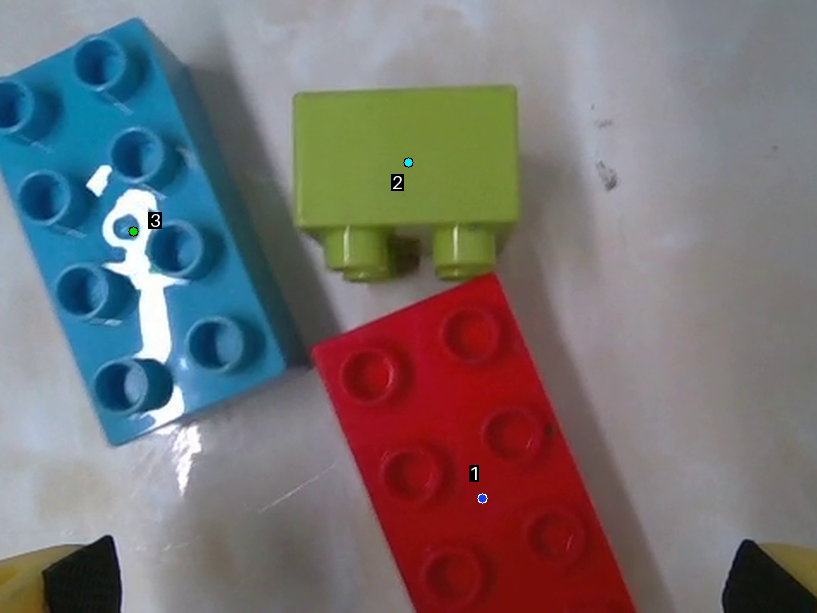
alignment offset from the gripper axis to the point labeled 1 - right 0.9 centimeters; up 0.4 centimeters
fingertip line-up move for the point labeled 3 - left 4.6 centimeters; up 3.9 centimeters
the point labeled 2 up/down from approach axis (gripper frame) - up 5.2 centimeters
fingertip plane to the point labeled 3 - 3.5 centimeters
